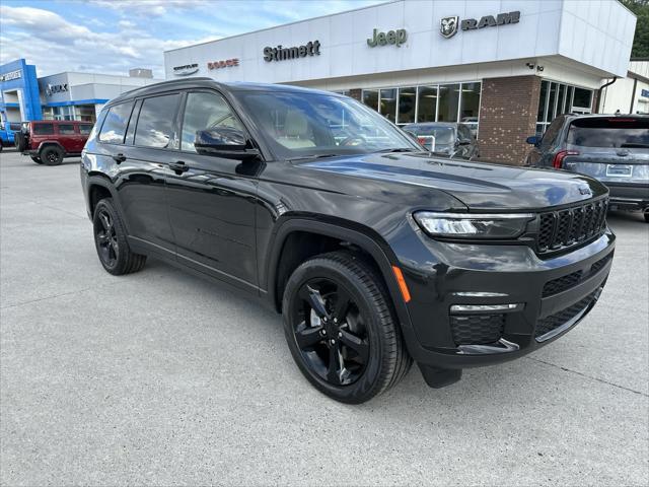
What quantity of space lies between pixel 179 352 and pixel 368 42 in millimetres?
18153

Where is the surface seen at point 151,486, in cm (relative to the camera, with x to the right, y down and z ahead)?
(-77, 108, 210)

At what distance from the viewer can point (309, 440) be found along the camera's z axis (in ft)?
7.92

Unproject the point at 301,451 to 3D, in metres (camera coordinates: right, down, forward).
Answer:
(-0.11, 1.03, 2.32)

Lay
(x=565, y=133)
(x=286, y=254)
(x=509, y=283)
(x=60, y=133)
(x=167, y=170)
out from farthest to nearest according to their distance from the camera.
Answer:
(x=60, y=133)
(x=565, y=133)
(x=167, y=170)
(x=286, y=254)
(x=509, y=283)

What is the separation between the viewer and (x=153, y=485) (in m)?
2.11

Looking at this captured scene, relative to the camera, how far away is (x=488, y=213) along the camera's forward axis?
2.11 m

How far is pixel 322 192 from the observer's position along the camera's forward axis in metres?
2.57

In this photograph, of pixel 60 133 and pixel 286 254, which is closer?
pixel 286 254

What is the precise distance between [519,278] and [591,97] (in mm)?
23098

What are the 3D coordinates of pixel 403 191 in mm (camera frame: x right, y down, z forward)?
(377, -250, 2260)

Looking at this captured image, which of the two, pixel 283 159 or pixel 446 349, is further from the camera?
pixel 283 159

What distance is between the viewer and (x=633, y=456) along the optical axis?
7.47 ft

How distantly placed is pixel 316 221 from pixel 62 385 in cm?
189

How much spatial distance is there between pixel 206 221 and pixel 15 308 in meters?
2.12

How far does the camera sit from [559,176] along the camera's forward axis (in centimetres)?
267

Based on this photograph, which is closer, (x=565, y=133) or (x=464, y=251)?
(x=464, y=251)

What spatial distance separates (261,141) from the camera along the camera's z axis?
3.03 metres

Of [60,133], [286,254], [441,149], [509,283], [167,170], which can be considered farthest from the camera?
[60,133]

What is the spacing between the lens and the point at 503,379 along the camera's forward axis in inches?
117

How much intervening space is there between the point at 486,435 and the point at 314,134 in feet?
7.00

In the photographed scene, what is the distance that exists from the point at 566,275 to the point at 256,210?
5.85 feet

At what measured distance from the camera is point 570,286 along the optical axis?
93.3 inches
